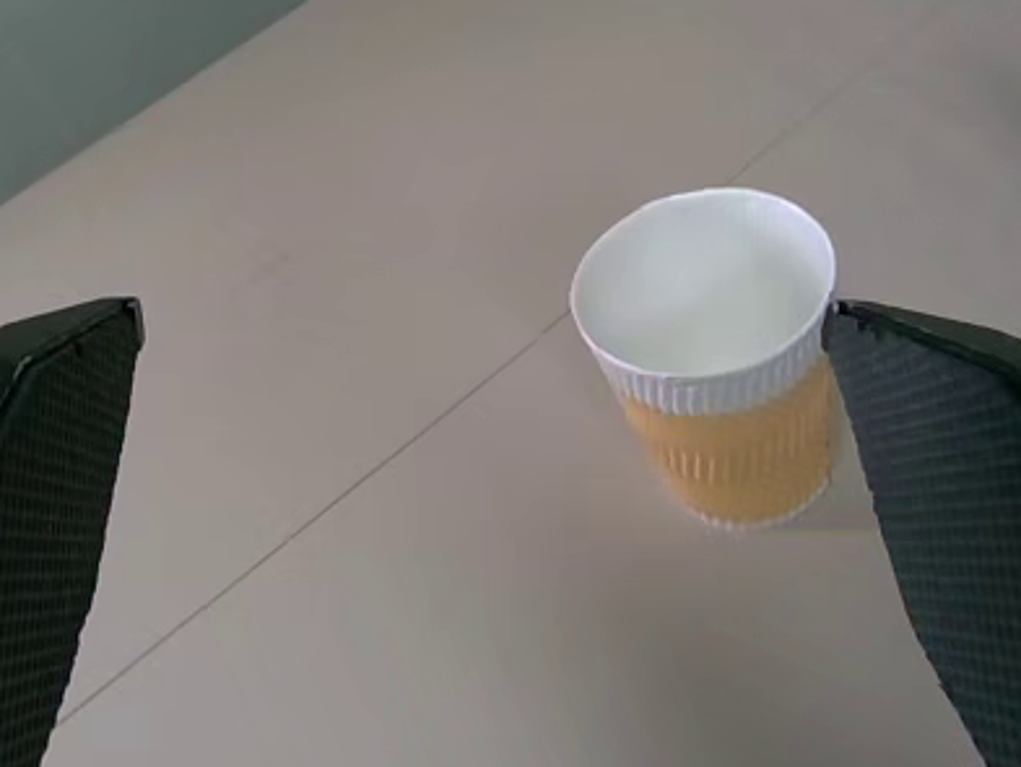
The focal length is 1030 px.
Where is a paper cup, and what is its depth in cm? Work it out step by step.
Location: (702, 295)
Edges: (704, 191), (704, 518)
Apparent size = 518 − 191 = 327 px
Physical size ≈ 10.1 cm
Distance from the camera = focal length × physical size ÷ apparent size = 1030 × 10.1 ÷ 327 = 31.8 cm
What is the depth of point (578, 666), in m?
0.30
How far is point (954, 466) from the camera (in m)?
0.08
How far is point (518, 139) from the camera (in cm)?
51.4
